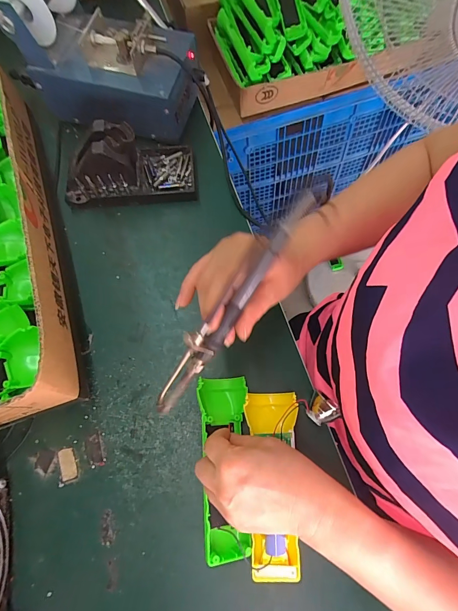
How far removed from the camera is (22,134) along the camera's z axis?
400 mm

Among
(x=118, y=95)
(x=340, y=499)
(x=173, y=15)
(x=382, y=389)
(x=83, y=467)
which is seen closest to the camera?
(x=382, y=389)

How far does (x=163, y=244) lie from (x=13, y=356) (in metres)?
0.202

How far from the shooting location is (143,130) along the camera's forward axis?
0.452 m

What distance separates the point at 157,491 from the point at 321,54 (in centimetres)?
80.0

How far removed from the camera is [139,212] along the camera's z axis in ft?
1.413

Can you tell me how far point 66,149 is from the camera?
0.468 m

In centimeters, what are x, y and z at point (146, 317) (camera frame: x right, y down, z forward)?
(-9.3, 1.7, 37.6)

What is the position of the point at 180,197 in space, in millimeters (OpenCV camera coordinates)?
(-59, -130, 426)

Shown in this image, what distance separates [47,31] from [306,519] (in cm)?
57.1

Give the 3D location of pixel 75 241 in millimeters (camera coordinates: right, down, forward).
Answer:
(-186, -74, 415)

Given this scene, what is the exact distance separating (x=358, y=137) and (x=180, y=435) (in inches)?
33.75

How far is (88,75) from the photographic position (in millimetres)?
417

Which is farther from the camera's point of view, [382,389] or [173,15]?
[173,15]

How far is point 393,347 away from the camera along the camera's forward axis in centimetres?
17.1

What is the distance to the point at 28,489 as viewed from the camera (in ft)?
1.017

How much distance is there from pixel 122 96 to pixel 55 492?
0.437 m

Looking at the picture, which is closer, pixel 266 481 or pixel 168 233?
pixel 266 481

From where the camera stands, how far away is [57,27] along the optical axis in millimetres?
419

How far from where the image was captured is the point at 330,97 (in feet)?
2.444

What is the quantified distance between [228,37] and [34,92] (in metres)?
0.427

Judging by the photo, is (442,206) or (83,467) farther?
(83,467)

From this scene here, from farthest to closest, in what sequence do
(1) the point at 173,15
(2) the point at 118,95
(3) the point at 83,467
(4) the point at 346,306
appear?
(1) the point at 173,15
(2) the point at 118,95
(3) the point at 83,467
(4) the point at 346,306
